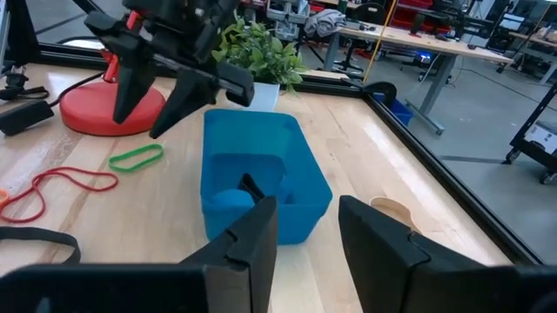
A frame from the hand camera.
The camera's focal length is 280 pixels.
Question: To reach the small potted plant, what x, y, z offset in millimeters should be added to the fingertip position? Axes are the camera's: x right, y down, z forward.
Answer: [-54, -192, 340]

